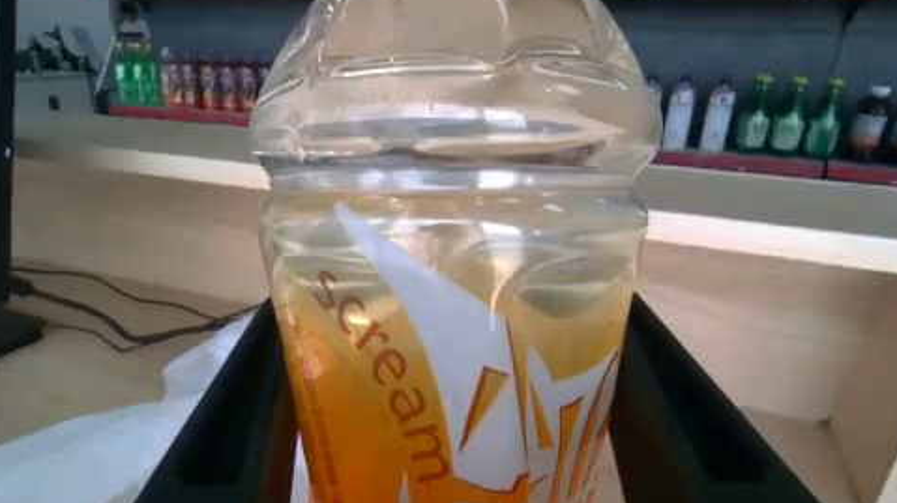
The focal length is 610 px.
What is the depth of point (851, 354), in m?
0.391
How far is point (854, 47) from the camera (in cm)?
156.4
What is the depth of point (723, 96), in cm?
159.9
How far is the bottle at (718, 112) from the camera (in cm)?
163.5
